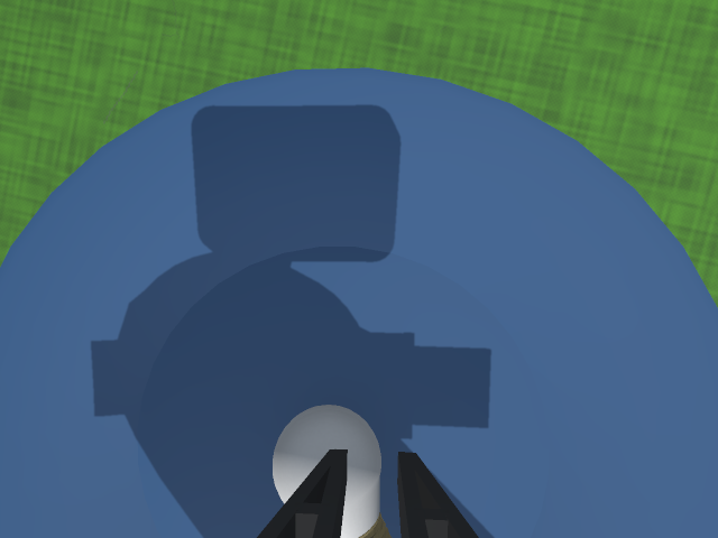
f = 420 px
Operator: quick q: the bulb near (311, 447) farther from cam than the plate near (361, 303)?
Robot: No.
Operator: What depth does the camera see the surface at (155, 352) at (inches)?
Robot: 5.6 in.
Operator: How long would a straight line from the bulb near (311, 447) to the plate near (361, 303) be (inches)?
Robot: 1.9 in.
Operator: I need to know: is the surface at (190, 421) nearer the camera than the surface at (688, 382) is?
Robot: No.
